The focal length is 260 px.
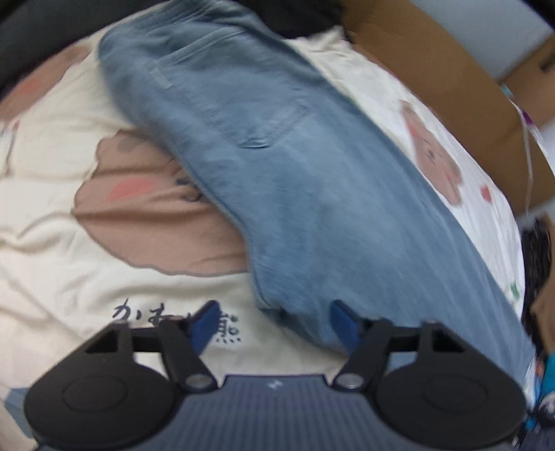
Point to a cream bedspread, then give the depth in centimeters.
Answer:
(52, 271), 15.3 centimeters

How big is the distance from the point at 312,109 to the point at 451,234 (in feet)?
0.91

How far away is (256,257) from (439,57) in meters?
0.72

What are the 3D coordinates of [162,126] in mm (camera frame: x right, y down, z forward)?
(-91, -100, 187)

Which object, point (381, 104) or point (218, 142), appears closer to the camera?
point (218, 142)

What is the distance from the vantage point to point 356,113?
12.44 inches

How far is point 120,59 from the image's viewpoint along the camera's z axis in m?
0.18

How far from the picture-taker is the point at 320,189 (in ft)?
0.82

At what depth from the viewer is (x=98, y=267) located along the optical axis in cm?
17.0

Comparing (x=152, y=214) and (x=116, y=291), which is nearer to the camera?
(x=116, y=291)

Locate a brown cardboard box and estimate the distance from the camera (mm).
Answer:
[451,76], 439 mm

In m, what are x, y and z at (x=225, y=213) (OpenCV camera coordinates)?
(-0.035, -0.024, 0.198)

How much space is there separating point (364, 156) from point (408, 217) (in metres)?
0.10

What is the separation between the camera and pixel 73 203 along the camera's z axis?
0.17m

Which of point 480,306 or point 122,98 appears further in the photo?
point 480,306

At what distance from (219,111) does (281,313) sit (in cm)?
20.2

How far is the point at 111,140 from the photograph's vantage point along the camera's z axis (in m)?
0.21

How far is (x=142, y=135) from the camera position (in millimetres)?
218

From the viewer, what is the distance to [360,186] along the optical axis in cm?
27.6
